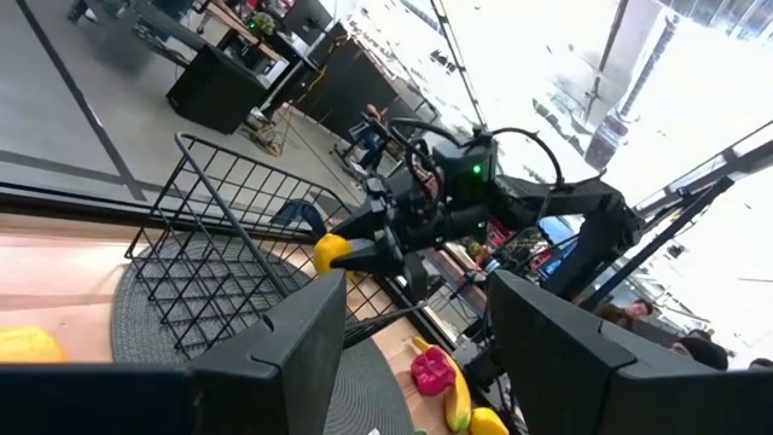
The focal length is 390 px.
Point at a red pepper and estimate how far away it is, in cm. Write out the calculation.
Location: (433, 373)
Edge pixels: (422, 354), (441, 392)
Size in pixels = √((441 − 422)² + (392 − 354)²) = 42 px
Actual size ≈ 6.2 cm
Depth = focal length × actual size ÷ size in pixels = 390 × 6.2 ÷ 42 = 57.6 cm
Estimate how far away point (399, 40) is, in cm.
478.8
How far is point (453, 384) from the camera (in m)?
0.61
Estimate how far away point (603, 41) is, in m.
3.61
